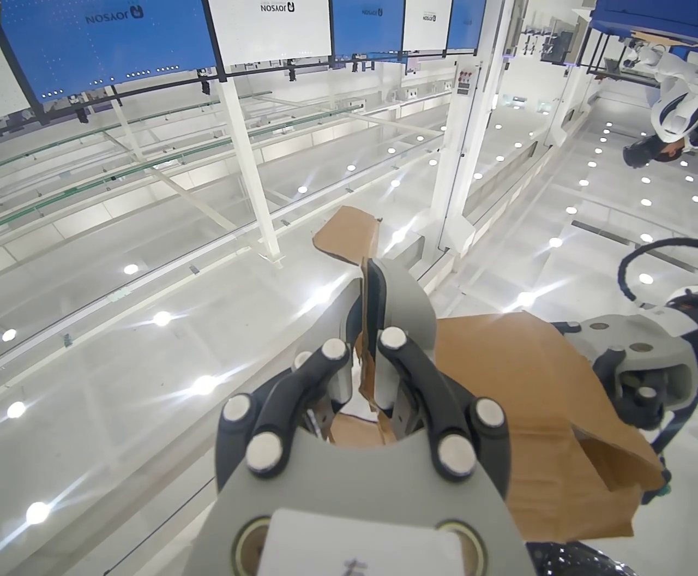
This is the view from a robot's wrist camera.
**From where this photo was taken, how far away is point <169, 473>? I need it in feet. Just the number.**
10.1

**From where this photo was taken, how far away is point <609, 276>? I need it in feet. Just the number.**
13.3

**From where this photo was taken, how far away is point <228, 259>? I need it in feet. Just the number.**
14.8

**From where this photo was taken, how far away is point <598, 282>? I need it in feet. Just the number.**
13.3

